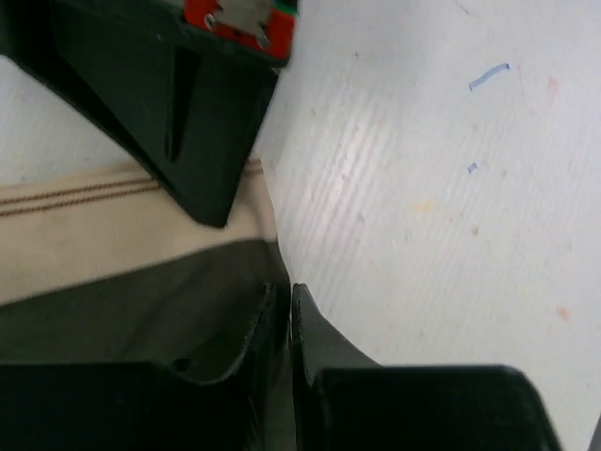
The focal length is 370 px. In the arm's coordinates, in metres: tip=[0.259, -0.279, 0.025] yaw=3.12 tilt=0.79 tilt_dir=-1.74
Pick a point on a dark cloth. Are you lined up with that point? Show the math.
Dark cloth: pixel (141, 301)
Where the gripper would land if it went straight down: (282, 280)
Error right in the picture: about -0.059 m
Error up in the picture: about -0.006 m
Picture right, in the arm's axes = (cos(yaw), sin(yaw)) = (cos(3.12), sin(3.12)) = (-1.000, 0.022)
Picture up, in the arm's axes = (-sin(yaw), cos(yaw)) = (-0.022, -1.000)
Move = error right * picture right + error up * picture up = -0.059 * (-1.000, 0.022) + (-0.006) * (-0.022, -1.000) = (0.059, 0.005) m
Target = tip + move = (0.259, -0.279) + (0.059, 0.005) = (0.318, -0.274) m
Length of the move = sqrt(0.059^2 + 0.005^2) = 0.059 m
Lined up (within 0.02 m)? 0.059 >= 0.02, so no
